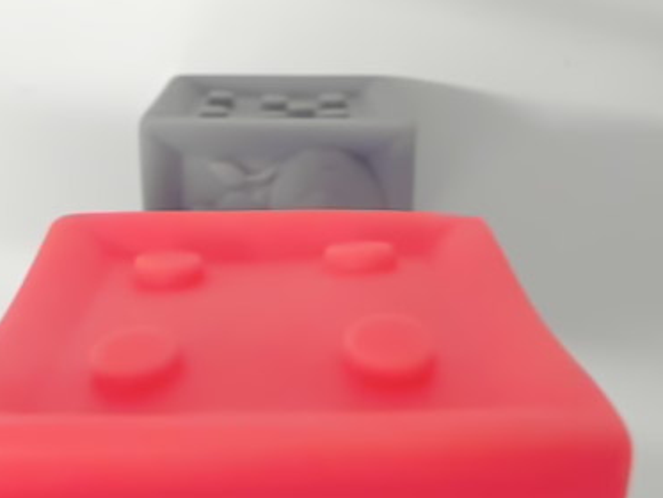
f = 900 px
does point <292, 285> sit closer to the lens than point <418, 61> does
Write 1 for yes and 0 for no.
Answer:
1
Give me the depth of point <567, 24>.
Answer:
approx. 21.6 cm
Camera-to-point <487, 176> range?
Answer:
approx. 22.8 cm
